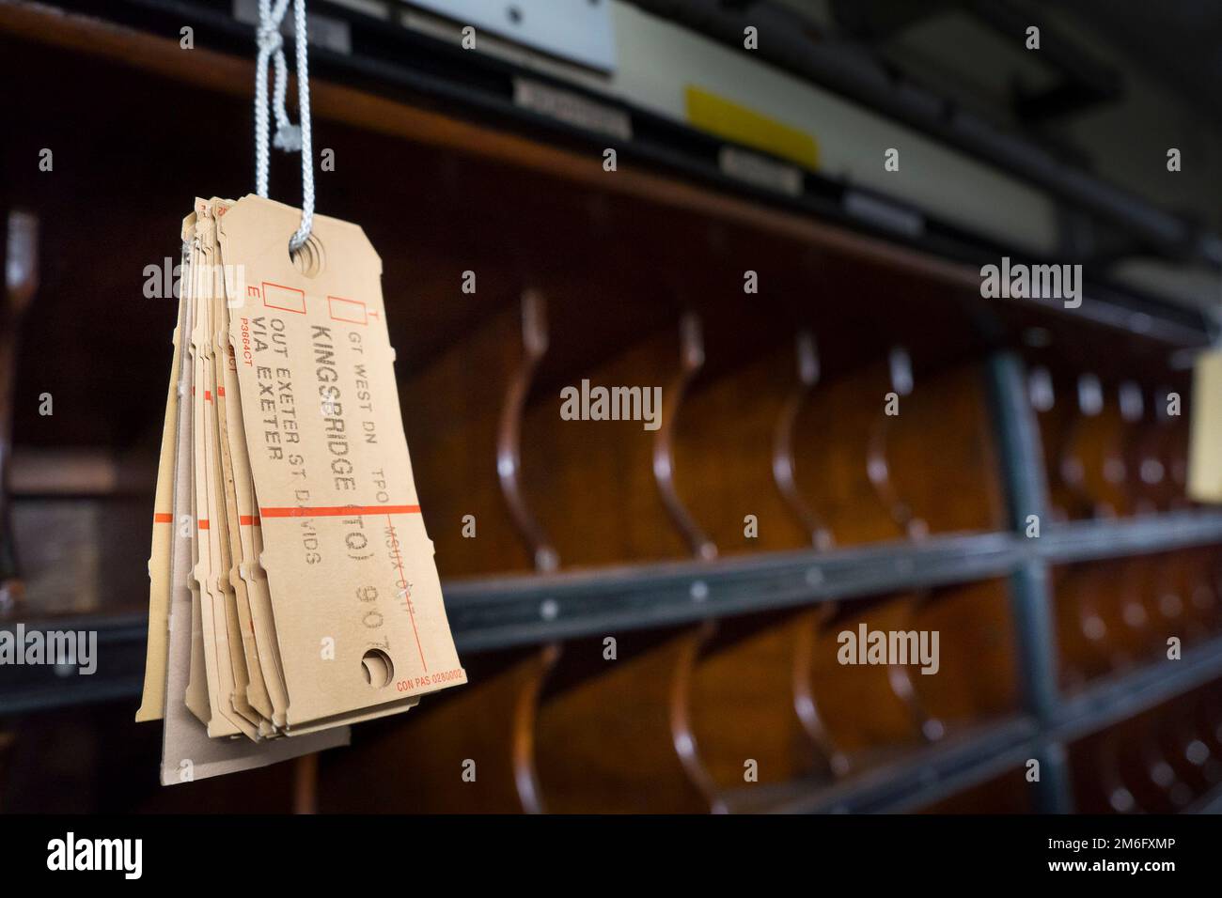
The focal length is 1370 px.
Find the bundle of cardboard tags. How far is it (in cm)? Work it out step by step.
Pixel: (282, 503)
Endpoints: (277, 206), (288, 758)
Span in the image = √((288 − 277)² + (758 − 206)²) = 552 px
Real span ≈ 12.8 cm
Depth = focal length × real span ÷ span in the image = 1370 × 12.8 ÷ 552 = 31.8 cm
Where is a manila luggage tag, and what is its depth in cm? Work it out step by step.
Pixel: (181, 719)
Endpoints: (186, 274), (220, 772)
Span in the image = √((220 − 186)² + (772 − 274)²) = 499 px
Real span ≈ 11.5 cm
Depth = focal length × real span ÷ span in the image = 1370 × 11.5 ÷ 499 = 31.6 cm
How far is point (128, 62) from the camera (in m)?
0.37
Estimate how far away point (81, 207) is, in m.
0.43
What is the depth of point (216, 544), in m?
0.31
